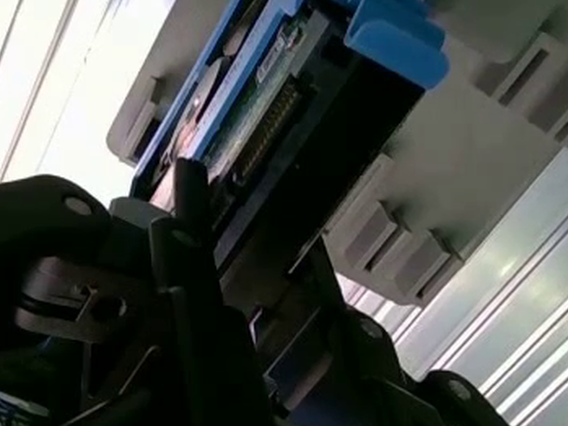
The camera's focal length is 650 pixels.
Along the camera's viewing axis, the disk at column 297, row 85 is 13.6 centimeters out.
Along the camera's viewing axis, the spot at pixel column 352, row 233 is 36.9 centimeters out.
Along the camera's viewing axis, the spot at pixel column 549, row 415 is 45.8 centimeters out.
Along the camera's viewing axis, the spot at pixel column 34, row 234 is 9.6 centimeters out.
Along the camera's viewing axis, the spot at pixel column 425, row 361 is 43.0 centimeters out.
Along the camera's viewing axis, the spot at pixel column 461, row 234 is 38.4 centimeters out.
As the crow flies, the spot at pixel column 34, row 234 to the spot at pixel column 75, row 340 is 2.3 centimeters.
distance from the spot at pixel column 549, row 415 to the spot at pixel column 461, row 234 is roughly 16.8 centimeters
